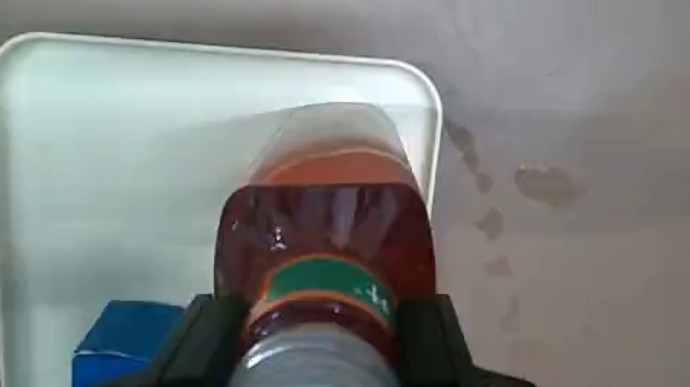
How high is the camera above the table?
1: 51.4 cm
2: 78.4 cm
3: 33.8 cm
3
